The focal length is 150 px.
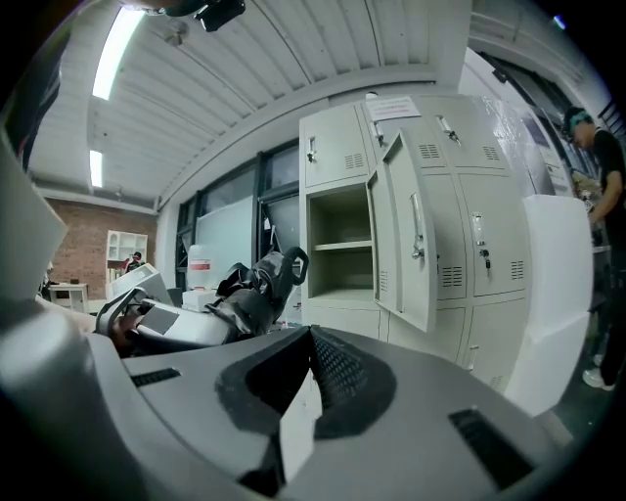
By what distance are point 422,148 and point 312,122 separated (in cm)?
51.9

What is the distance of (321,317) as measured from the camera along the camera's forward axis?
0.509 m

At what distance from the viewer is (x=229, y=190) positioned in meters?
2.032

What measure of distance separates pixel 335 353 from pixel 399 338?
468 millimetres

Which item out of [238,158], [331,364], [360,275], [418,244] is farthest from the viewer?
[238,158]

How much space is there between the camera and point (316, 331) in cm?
9.8

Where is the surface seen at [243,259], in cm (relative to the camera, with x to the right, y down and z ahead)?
(-85.9, 11.8, 170.3)

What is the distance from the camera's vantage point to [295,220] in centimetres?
149.7

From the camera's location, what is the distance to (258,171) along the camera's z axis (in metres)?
1.645

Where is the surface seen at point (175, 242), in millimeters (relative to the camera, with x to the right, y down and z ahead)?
(-3074, -177, 2589)

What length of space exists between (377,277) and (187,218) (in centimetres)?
383.8

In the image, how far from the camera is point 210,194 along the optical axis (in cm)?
229.3

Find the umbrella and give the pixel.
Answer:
[248,290]

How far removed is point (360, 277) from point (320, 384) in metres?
0.801

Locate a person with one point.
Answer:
[611,159]

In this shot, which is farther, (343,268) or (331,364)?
(343,268)

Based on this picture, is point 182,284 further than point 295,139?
Yes

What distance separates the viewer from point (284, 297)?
0.202 meters

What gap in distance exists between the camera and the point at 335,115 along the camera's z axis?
1.825 feet

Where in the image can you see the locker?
(336, 240)
